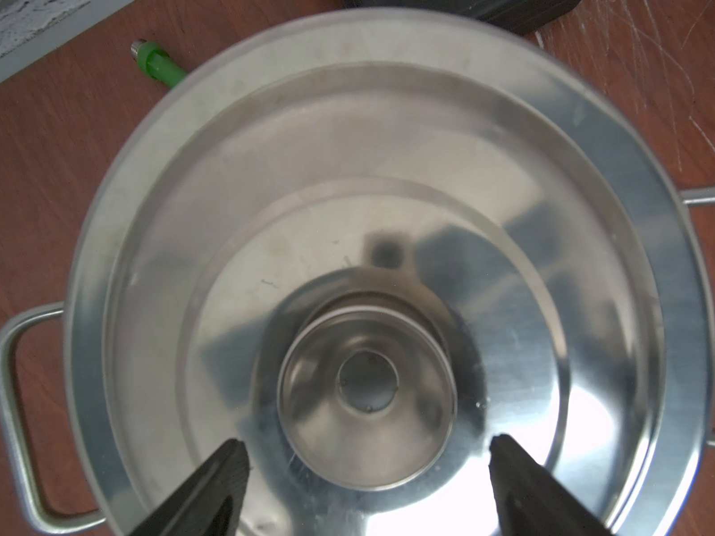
The depth at the surface at <648, 71> is 0.252 m.
Seen from the camera, of the surface at <56, 260> and the surface at <598, 512> the further one is the surface at <56, 260>.
Comparing how far the surface at <574, 501> and the surface at <676, 77> are from the camera, the farther is the surface at <676, 77>.
The camera sees the surface at <550, 486> at a depth of 0.067 m.
The distance between the lens and the surface at <162, 505> is 0.068 m.
In the real scene, the surface at <574, 501> and the surface at <56, 260> are separated by 0.433 m, point to point.
